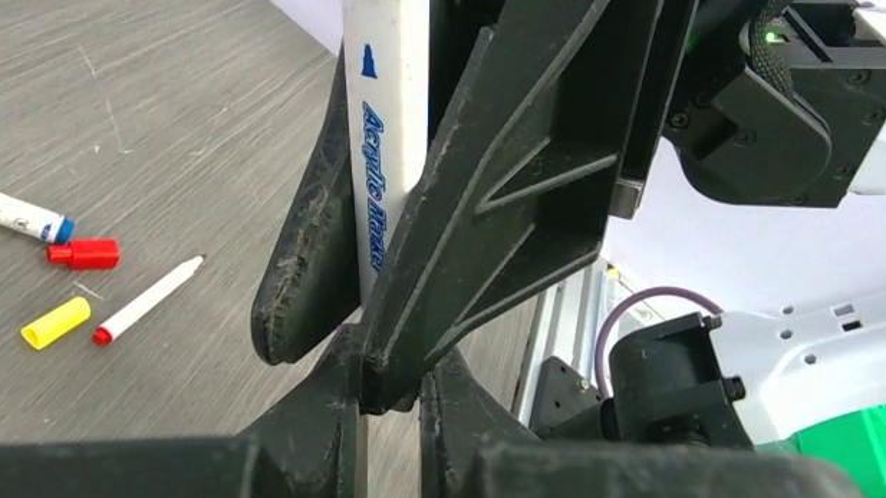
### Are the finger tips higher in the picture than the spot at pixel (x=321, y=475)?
Yes

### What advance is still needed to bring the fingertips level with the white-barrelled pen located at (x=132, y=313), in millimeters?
106 mm

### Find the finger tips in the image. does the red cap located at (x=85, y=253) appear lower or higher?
Higher

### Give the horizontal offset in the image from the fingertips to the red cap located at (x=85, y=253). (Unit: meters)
Left by 0.161 m

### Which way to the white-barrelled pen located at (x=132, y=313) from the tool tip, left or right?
Left

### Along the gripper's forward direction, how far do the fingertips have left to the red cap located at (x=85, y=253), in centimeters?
13.0 cm

